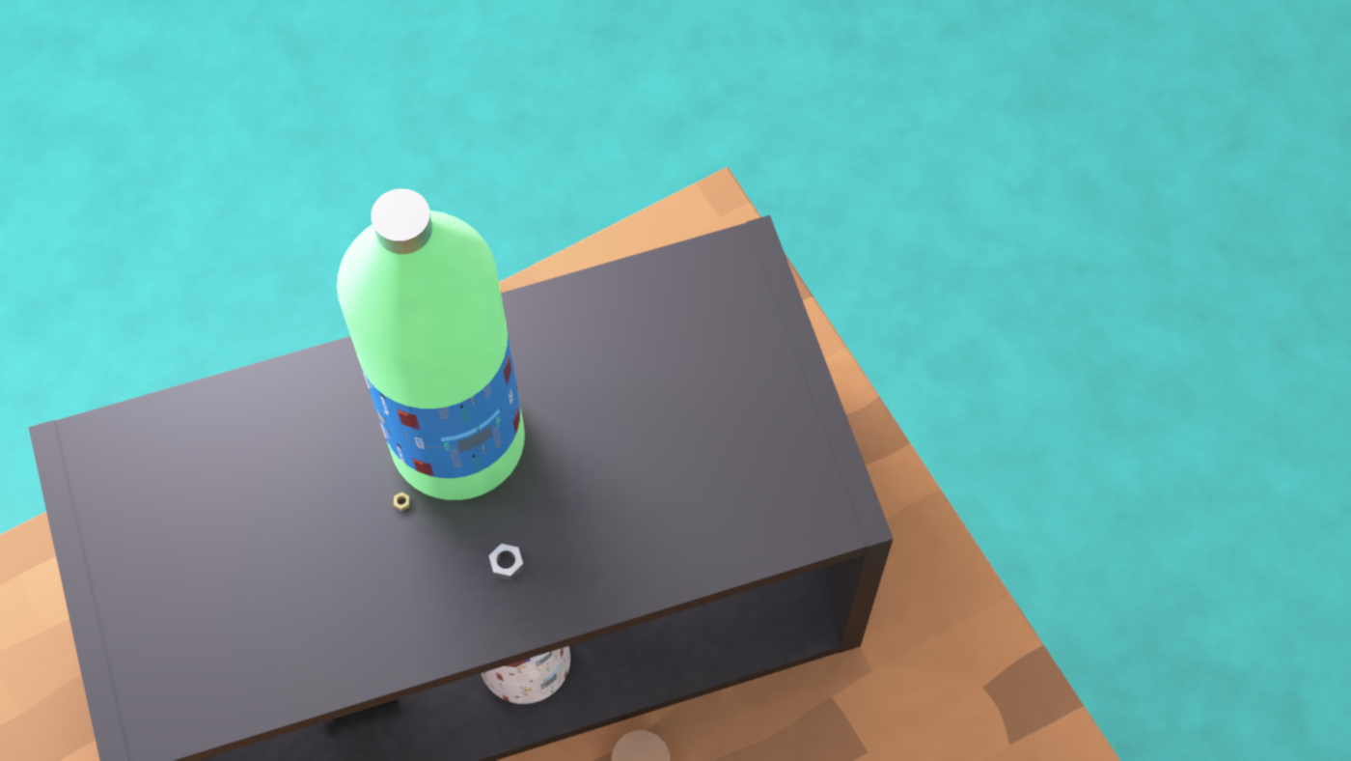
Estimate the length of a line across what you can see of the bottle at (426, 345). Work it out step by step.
Real size ~ 8.5 cm
Endpoints: (362, 367), (505, 319)
Size in pixels = sqrt((505 - 362)**2 + (367 - 319)**2) = 151 px
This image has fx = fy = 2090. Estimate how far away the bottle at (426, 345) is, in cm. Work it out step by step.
Depth = focal length * real size / size in pixels = 2090 * 8.5 / 151 = 117.6 cm
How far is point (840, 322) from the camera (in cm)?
243.4
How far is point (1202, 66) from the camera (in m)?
2.571
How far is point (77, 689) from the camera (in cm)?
155.2
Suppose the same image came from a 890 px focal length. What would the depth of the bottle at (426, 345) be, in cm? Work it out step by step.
Depth = focal length * real size / size in pixels = 890 * 8.5 / 151 = 50.1 cm
